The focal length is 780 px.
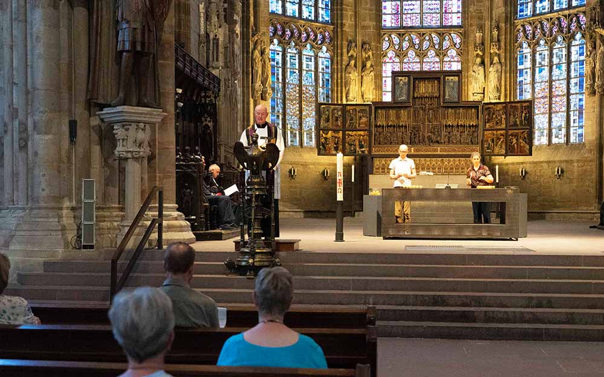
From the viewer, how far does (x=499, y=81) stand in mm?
26812

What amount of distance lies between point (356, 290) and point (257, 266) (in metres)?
1.23

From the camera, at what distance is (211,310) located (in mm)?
4750

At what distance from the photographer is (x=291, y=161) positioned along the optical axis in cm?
2678

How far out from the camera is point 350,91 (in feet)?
90.1

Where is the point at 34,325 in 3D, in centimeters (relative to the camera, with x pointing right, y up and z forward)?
(-153, -79, 444)

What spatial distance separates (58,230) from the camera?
10680 mm

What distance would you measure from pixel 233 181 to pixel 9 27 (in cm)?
808

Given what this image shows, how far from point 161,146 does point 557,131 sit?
58.6 feet

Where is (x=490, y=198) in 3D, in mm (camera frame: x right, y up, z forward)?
(3195, -164, 13133)

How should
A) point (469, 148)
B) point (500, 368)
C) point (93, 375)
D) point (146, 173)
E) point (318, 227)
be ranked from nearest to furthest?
point (93, 375), point (500, 368), point (146, 173), point (318, 227), point (469, 148)

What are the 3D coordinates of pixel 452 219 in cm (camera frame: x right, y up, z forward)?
(354, -72, 1822)

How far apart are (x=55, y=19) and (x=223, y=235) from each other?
14.8ft

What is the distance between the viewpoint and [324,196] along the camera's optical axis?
88.3 feet

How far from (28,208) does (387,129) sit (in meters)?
14.7

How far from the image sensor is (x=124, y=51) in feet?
35.5

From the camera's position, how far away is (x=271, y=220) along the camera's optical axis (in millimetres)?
9625

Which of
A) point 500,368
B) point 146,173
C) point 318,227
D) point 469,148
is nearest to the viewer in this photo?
point 500,368

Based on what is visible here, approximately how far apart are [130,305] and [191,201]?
11080 mm

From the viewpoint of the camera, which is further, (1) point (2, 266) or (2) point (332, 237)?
(2) point (332, 237)

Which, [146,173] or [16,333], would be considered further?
[146,173]

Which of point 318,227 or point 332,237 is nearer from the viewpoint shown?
point 332,237

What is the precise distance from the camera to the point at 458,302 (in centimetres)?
895
